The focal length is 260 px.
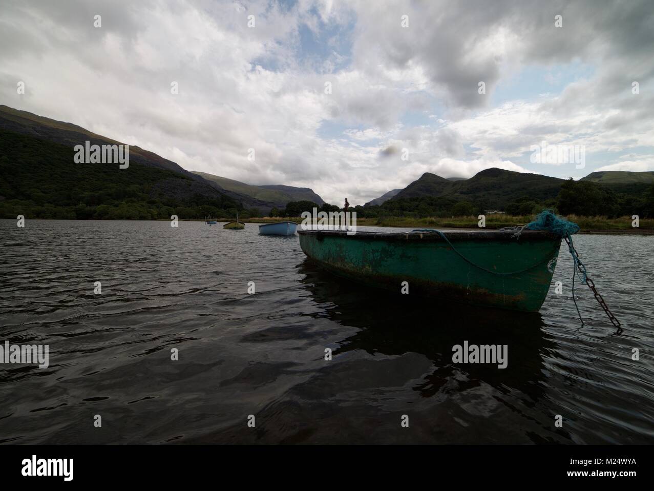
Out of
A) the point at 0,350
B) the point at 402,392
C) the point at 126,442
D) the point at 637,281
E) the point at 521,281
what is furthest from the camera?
the point at 637,281

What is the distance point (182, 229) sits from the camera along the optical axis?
4814cm

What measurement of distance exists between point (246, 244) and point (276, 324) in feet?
59.5

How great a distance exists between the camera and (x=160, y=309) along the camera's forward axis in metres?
5.87

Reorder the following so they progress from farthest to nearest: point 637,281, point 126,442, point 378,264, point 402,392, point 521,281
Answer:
point 637,281
point 378,264
point 521,281
point 402,392
point 126,442

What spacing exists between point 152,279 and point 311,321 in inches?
243

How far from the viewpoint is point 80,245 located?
56.7ft

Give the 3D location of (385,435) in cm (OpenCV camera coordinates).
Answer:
(54, 175, 242)

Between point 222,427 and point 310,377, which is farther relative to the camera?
point 310,377

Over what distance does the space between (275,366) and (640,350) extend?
18.8ft

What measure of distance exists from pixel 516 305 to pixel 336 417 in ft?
16.4

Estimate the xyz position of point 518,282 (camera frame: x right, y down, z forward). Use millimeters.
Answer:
(4028, 784, 5505)

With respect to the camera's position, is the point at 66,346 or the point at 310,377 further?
the point at 66,346

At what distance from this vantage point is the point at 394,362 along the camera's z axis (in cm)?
379

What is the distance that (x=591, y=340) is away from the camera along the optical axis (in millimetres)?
4582

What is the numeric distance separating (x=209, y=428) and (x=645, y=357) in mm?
6098

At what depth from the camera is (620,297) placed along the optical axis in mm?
6933

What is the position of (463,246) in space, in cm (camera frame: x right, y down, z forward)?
(298, 2, 569)

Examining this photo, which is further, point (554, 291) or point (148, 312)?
point (554, 291)

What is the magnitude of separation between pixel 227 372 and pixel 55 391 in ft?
5.96

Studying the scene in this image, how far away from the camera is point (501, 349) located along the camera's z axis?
13.6ft

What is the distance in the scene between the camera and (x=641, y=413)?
109 inches

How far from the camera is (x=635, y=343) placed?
4417mm
